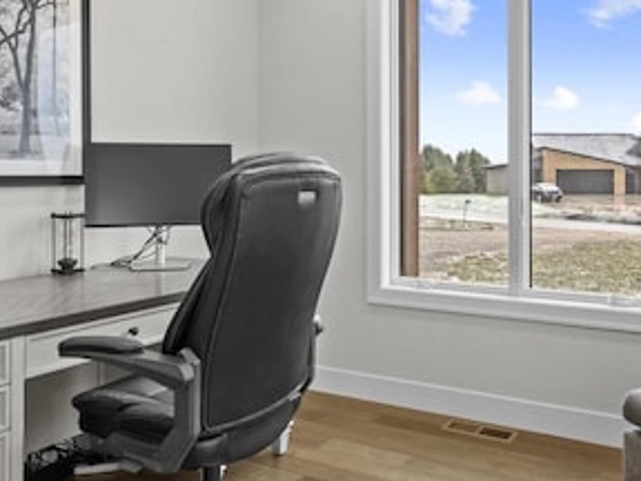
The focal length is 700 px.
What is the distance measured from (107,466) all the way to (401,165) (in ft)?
6.80

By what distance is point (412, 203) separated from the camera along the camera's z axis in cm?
386

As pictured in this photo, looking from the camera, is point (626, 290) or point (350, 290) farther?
point (350, 290)

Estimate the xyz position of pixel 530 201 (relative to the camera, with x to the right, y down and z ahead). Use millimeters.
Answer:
(1060, -200, 3430)

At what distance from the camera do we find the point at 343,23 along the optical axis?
3.77m

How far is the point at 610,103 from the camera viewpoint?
3.17 metres

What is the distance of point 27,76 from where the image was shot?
2.83 meters

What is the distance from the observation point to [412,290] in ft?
12.1

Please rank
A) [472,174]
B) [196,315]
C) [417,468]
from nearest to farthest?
[196,315] → [417,468] → [472,174]

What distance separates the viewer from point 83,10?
302 cm

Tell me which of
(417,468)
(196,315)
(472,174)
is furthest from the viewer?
(472,174)

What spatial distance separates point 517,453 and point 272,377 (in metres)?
1.59

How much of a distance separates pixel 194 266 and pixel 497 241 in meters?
1.53

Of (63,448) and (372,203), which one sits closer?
(63,448)

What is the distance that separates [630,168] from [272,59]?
2.08 meters

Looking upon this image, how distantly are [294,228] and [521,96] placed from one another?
77.8 inches

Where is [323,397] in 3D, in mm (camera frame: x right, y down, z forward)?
(28, 850, 3913)

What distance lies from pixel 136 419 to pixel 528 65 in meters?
2.47

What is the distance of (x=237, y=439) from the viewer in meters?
1.96

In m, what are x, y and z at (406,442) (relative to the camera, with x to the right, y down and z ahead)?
(0.40, 0.91, 3.25)

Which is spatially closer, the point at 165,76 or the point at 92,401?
the point at 92,401

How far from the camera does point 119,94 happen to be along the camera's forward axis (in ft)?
10.6

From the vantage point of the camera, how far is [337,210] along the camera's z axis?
6.61 ft
